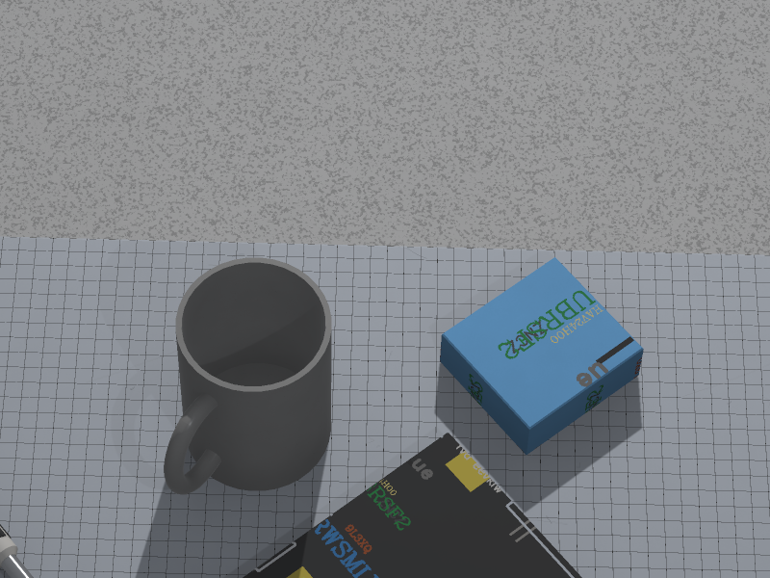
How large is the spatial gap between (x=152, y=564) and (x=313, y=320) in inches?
5.90

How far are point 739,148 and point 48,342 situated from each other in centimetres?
124.1

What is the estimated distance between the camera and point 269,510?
147.7 centimetres

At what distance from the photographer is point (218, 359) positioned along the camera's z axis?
59.07 inches

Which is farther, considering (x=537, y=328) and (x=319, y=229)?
(x=319, y=229)

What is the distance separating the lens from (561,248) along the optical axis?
2587 millimetres

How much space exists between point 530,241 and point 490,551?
116.9cm

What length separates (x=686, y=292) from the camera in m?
1.550

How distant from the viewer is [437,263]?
1557mm

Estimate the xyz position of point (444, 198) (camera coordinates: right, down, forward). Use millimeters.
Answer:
(54, -82, 2612)

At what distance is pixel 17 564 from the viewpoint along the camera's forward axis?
144.4cm

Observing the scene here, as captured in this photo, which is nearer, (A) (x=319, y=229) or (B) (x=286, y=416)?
(B) (x=286, y=416)

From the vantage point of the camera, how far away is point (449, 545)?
56.63 inches

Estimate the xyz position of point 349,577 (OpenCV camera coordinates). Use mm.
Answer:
(-18, 144, 1428)

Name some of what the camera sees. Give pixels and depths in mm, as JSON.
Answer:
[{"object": "mug", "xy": [251, 347], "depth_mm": 1503}]

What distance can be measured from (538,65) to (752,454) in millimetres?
1231

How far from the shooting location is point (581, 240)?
2.591m
